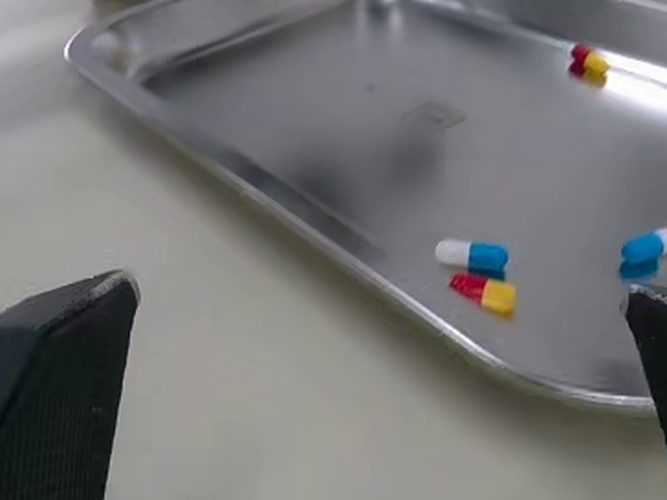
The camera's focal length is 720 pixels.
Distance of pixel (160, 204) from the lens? 26.0 centimeters
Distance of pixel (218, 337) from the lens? 20.4 centimeters
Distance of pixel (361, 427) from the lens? 17.5 centimeters
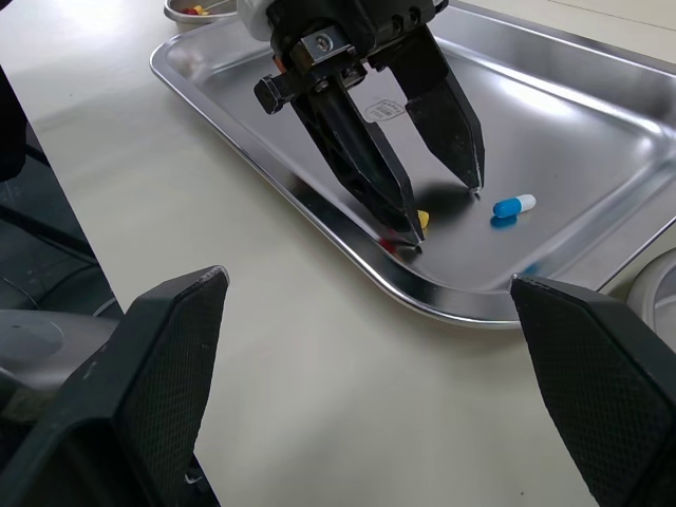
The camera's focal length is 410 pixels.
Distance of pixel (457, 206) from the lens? 19.3 centimeters
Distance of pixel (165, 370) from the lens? 6.5 centimeters
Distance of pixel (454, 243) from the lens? 17.8 centimeters
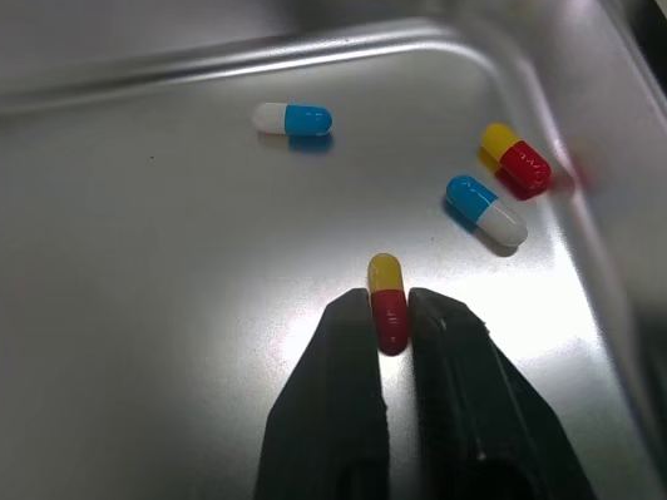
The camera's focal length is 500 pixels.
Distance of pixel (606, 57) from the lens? 10.5 centimeters
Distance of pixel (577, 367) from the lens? 9.5 centimeters
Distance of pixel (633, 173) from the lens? 9.8 centimeters
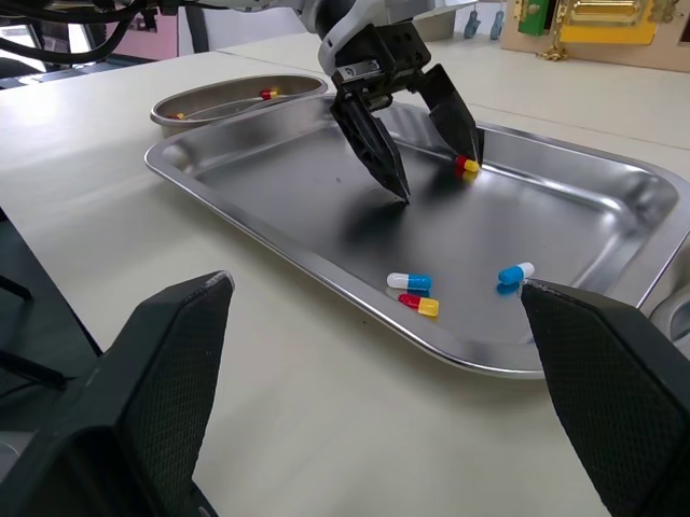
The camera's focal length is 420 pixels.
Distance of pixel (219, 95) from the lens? 45.2 centimeters
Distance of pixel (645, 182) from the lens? 24.3 centimeters
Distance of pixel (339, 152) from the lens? 34.4 centimeters
